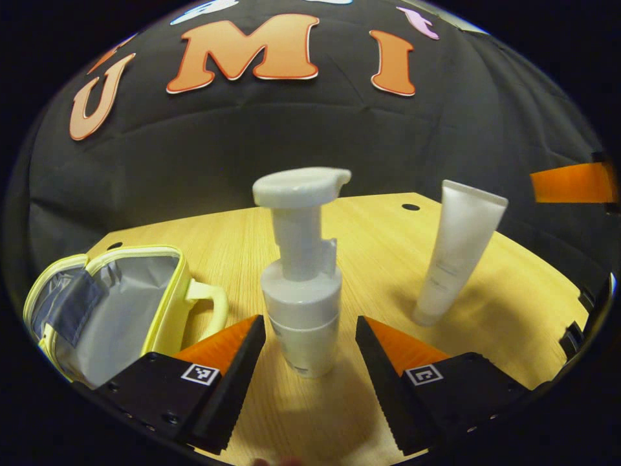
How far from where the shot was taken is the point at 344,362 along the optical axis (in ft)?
0.571

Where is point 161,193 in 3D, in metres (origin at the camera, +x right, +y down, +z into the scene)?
(-0.426, -0.132, 0.471)

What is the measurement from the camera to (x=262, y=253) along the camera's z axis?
378mm

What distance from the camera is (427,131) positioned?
562 millimetres

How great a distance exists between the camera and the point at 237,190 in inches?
21.12

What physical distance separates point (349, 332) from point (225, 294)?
149 mm

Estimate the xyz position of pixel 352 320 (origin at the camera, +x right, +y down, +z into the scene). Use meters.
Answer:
(0.051, 0.121, 0.228)

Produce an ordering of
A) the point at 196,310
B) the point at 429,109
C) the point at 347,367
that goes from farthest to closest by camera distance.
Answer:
1. the point at 429,109
2. the point at 196,310
3. the point at 347,367

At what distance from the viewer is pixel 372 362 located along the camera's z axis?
94mm

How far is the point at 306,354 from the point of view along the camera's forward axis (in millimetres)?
123

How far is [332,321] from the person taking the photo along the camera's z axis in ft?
0.370

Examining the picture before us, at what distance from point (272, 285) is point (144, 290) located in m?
0.312

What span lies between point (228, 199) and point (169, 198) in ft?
0.590

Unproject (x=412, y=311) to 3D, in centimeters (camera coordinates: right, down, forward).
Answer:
(13.3, 11.6, 22.9)

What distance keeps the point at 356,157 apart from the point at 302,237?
1.825ft

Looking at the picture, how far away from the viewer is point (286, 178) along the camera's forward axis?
0.091 metres

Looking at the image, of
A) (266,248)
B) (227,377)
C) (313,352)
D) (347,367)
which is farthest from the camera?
(266,248)

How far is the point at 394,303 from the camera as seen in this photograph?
0.247 metres

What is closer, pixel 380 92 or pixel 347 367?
pixel 347 367

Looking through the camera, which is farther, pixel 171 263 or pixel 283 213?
pixel 171 263

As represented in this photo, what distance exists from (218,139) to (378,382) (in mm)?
584

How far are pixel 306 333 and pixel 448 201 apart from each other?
162 millimetres

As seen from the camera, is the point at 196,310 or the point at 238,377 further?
the point at 196,310
